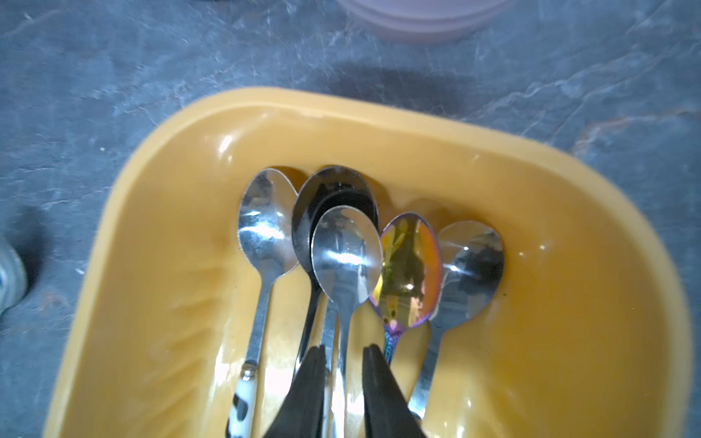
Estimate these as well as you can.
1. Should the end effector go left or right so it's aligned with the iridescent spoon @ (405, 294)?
right
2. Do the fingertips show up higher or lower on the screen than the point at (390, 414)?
higher
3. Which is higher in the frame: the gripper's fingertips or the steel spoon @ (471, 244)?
the steel spoon @ (471, 244)
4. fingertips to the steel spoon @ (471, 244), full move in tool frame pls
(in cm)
right by 5.6 centimetres; up by 3.0 centimetres; forward by 3.1 centimetres
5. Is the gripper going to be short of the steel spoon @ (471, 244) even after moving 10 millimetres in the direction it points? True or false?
true
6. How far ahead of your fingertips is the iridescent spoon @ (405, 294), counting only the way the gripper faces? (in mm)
22 millimetres
